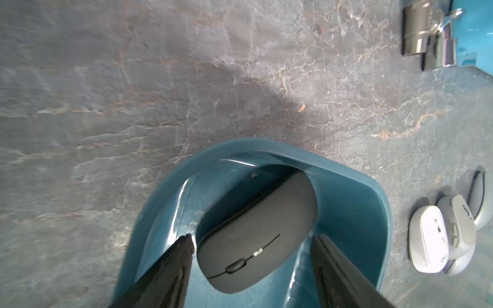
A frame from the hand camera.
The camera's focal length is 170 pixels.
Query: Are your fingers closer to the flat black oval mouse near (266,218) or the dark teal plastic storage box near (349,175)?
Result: the flat black oval mouse
